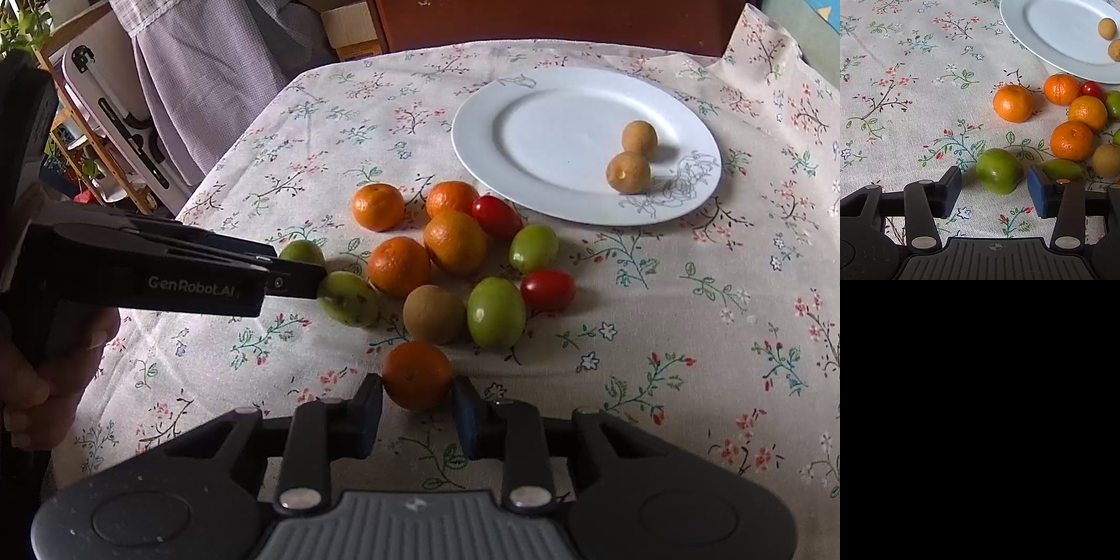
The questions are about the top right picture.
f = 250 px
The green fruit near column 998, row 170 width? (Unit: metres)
Close to 0.032 m.
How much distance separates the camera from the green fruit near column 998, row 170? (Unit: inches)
I'd estimate 6.1 in.
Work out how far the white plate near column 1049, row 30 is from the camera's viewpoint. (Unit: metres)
0.282 m or so.
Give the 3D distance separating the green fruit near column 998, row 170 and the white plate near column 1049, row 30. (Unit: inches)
They're about 7.8 in apart.
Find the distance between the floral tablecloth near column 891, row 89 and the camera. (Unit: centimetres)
The depth is 20.7 cm.
